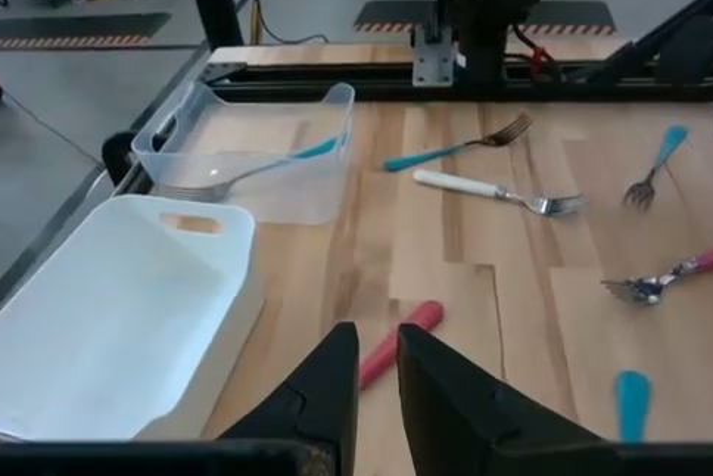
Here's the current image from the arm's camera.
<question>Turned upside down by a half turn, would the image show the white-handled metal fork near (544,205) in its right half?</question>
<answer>No</answer>
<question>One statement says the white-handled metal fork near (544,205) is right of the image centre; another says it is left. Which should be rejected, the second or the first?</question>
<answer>The second</answer>
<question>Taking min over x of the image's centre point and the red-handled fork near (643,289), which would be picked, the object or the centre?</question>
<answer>The centre</answer>
